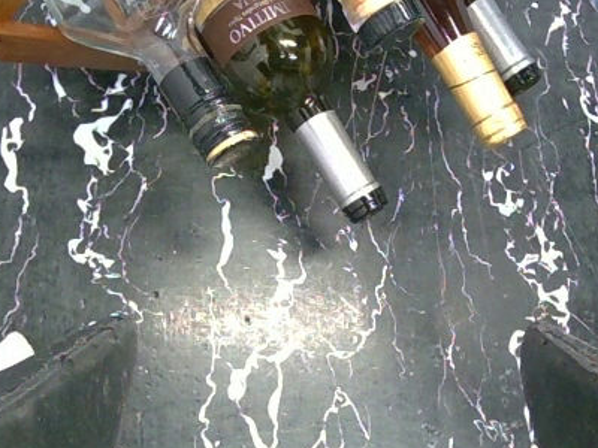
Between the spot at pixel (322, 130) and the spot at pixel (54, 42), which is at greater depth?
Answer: the spot at pixel (322, 130)
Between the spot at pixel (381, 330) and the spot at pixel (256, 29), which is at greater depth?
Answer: the spot at pixel (381, 330)
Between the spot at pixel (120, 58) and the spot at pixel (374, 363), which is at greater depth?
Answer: the spot at pixel (374, 363)
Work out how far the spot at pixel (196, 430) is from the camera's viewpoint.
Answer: 422 millimetres
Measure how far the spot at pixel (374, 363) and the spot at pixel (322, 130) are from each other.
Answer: 173 millimetres
